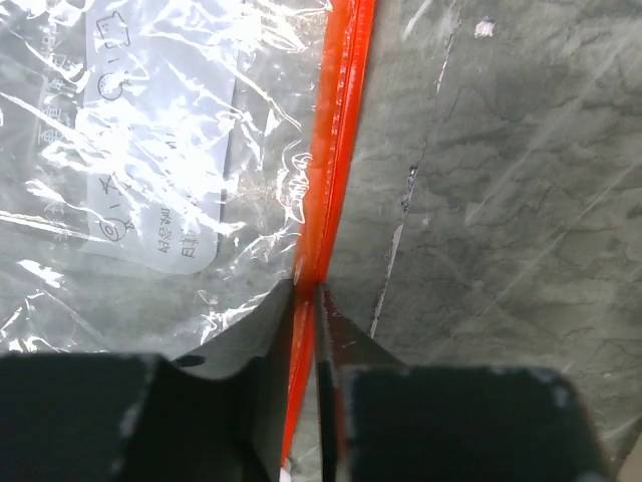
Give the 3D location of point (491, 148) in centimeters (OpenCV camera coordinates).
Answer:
(5.5, -3.1, 12.6)

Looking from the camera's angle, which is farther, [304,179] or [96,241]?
[96,241]

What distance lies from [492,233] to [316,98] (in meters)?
0.075

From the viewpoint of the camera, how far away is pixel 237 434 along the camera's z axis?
0.061 metres

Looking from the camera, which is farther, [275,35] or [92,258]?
[92,258]

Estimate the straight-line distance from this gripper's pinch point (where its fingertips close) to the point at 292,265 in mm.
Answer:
10

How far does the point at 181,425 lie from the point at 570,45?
0.137m

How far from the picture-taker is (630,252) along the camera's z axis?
0.434 ft

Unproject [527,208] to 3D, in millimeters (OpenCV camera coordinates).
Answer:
(70, -12, 131)

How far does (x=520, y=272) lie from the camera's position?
0.459 ft

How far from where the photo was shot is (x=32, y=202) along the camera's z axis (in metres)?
0.154

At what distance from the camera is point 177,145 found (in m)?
0.138

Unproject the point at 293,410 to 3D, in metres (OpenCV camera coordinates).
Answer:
(-0.012, 0.075, 0.175)

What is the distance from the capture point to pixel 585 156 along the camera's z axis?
4.85 inches

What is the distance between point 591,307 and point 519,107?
3.06 inches

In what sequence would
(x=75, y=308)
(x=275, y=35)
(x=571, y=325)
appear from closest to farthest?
1. (x=275, y=35)
2. (x=571, y=325)
3. (x=75, y=308)

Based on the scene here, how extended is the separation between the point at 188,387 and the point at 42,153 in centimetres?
14.6

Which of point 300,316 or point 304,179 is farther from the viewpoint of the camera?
point 300,316

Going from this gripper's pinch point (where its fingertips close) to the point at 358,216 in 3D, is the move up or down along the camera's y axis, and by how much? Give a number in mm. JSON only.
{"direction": "up", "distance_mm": 27}

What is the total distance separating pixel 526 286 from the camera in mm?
142

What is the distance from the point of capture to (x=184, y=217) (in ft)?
0.487

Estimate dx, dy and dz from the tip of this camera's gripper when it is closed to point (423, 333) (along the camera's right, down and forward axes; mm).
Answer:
(47, 18, 5)

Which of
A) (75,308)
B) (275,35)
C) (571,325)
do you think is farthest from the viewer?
(75,308)

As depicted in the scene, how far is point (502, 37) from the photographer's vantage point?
0.375ft

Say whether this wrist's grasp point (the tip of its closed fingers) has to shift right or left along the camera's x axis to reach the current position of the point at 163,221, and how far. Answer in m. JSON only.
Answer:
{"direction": "left", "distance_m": 0.054}

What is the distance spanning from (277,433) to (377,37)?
12.1cm
